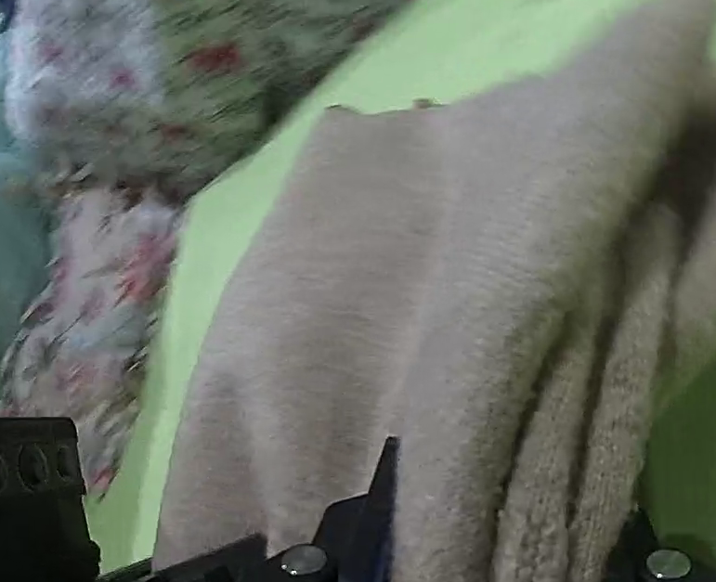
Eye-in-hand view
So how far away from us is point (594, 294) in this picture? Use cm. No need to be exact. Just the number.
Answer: 10
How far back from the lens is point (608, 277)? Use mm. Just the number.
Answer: 106
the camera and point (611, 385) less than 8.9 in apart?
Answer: Yes.
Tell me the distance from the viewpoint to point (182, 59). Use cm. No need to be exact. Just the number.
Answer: 47
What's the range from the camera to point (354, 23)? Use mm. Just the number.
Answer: 412
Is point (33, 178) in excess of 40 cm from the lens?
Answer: Yes.
